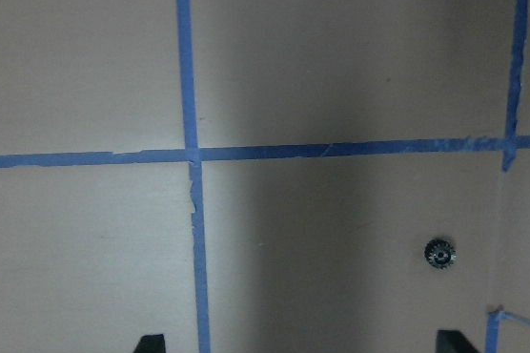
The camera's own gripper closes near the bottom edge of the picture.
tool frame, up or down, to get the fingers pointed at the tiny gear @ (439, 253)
The gripper should go down.

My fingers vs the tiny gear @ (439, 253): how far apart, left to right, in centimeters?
Looks like 13 cm right.

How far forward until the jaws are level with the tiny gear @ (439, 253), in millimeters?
I'd say 194 mm.

